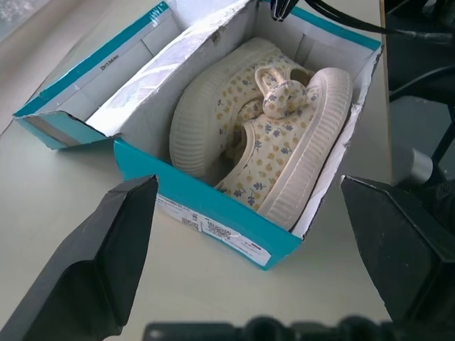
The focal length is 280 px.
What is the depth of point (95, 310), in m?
0.064
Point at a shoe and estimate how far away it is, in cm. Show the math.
Pixel: (283, 148)
Edges: (242, 125), (328, 154)
Size in pixels = √((328 - 242)² + (154 - 125)²) = 91 px
Actual size ≈ 6.8 cm
Distance from the camera = focal length × actual size / size in pixels = 280 × 6.8 / 91 = 20.9 cm
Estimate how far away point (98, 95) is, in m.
0.273
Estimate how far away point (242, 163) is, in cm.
19.9
